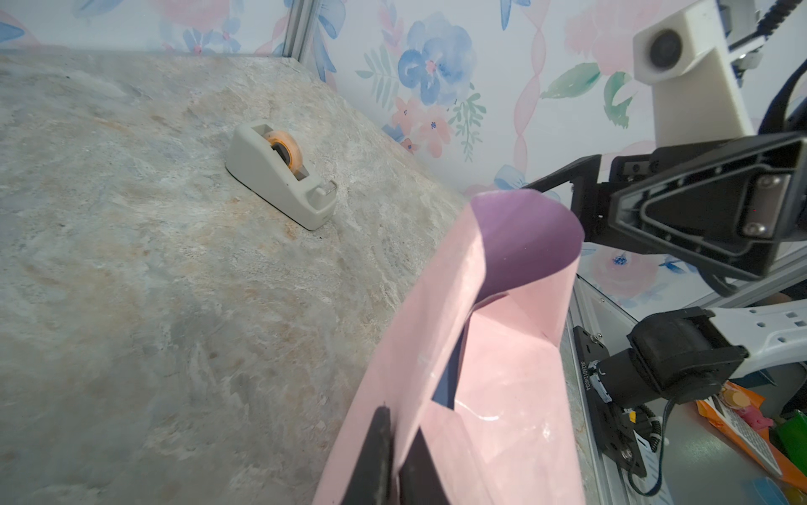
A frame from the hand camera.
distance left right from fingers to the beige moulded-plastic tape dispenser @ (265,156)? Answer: left by 13.1 cm
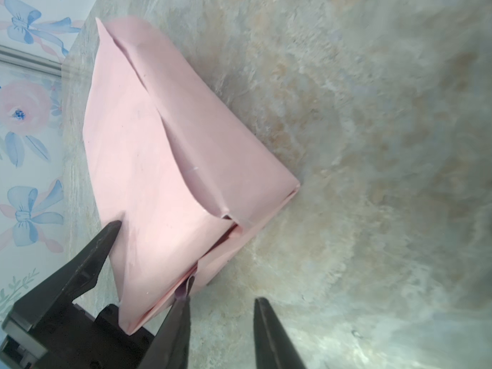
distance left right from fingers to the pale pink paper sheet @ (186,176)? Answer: left by 1.7 cm
